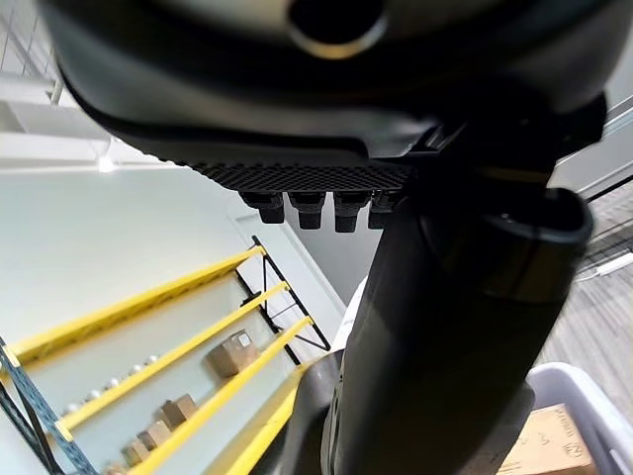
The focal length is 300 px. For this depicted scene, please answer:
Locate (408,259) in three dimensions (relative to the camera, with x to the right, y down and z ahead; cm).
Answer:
(1.7, 0.2, 6.6)

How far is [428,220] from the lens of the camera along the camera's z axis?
0.201ft

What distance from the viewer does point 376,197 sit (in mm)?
130

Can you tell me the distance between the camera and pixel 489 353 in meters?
0.066

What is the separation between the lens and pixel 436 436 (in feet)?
0.253

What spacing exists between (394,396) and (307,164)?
60 mm

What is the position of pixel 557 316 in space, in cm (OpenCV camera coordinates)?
(4.7, 1.4, 6.3)

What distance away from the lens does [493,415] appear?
7.5 centimetres

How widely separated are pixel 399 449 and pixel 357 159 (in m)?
0.075

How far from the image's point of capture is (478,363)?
6.7 cm

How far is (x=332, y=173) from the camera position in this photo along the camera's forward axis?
0.081m

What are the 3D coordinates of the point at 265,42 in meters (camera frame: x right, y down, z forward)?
(-0.011, -0.033, 0.049)

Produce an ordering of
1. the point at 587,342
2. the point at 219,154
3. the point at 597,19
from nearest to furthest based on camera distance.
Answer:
the point at 597,19 → the point at 219,154 → the point at 587,342

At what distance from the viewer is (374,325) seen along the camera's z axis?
0.077m

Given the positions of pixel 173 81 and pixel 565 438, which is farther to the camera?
pixel 565 438

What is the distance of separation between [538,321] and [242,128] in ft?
0.233

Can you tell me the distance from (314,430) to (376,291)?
0.251ft

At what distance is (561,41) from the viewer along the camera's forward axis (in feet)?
0.146

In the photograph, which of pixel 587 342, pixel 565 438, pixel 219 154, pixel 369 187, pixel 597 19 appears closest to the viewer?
pixel 597 19

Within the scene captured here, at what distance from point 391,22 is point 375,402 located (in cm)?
8.0

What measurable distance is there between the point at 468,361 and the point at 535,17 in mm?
62

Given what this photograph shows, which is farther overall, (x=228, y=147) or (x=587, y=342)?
(x=587, y=342)

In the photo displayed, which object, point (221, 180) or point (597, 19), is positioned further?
point (221, 180)
